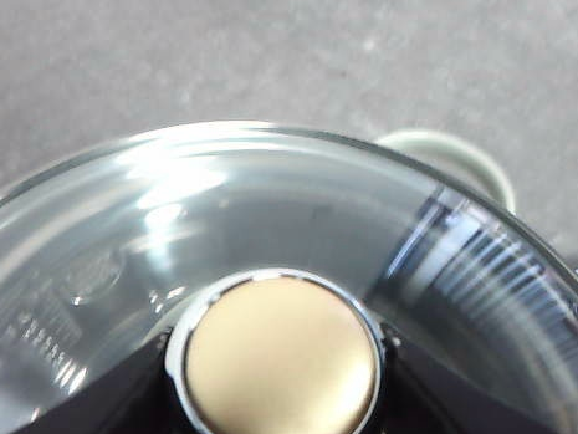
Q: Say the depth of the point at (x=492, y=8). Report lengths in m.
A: 0.496
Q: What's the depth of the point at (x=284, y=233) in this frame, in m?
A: 0.206
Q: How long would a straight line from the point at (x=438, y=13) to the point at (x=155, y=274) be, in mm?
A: 390
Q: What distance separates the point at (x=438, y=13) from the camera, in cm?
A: 49.1
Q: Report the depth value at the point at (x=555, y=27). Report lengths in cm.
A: 48.5
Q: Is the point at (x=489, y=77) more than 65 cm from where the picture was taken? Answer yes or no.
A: No
